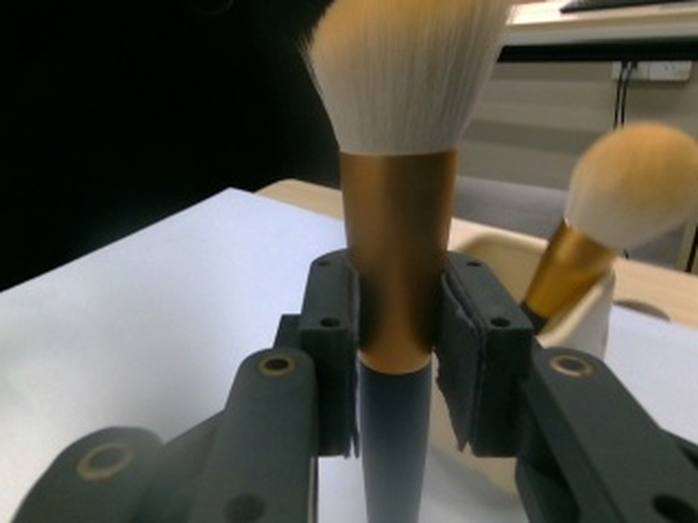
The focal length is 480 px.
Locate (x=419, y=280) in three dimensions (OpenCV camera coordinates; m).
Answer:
(0.012, 0.003, 0.082)

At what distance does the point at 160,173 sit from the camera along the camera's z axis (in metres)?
1.414

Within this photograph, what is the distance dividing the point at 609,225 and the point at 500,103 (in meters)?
1.385

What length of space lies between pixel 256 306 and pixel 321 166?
1262 millimetres

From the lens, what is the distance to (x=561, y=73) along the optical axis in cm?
130.3

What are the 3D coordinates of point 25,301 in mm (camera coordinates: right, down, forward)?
(-344, 43, 502)

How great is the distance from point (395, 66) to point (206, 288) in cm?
43.3

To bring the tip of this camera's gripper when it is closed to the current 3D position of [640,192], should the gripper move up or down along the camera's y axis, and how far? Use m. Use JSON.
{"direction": "up", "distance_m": 0.034}

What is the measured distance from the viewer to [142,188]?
1380 millimetres

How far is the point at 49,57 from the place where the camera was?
114.3 centimetres

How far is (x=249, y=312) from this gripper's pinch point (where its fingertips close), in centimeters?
33.0

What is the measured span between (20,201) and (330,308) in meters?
1.364

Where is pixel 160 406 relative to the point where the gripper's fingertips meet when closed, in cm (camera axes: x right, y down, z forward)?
(-14.5, 9.8, 22.9)

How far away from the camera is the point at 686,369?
0.300 meters

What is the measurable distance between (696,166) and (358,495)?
22.6 cm

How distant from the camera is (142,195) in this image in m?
1.383

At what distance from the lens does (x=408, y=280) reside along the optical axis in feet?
0.267

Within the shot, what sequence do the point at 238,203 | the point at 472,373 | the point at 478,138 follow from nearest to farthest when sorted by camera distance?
the point at 472,373 → the point at 238,203 → the point at 478,138

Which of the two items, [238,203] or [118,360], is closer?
[118,360]

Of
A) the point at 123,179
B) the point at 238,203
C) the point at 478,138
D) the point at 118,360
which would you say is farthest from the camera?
the point at 478,138

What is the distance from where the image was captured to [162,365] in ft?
1.247

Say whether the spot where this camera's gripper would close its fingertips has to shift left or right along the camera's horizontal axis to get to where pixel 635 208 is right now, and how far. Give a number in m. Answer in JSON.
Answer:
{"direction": "right", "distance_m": 0.107}

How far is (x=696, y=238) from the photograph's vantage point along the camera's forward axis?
51.70 inches

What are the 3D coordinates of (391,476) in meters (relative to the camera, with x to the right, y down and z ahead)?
(0.009, 0.047, 0.103)

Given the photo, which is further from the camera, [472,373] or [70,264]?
[70,264]

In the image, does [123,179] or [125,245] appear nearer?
[125,245]

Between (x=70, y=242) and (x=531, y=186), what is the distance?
1.379 metres
